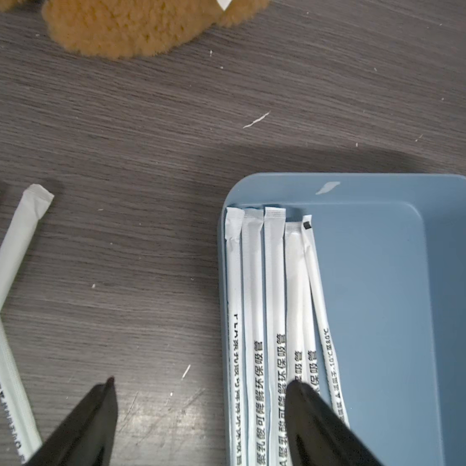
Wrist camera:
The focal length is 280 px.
What is the Euclidean distance from the gripper fingertips to the shallow blue-grey plastic tray located at (402,229) (centimetres)?
Answer: 21.2 centimetres
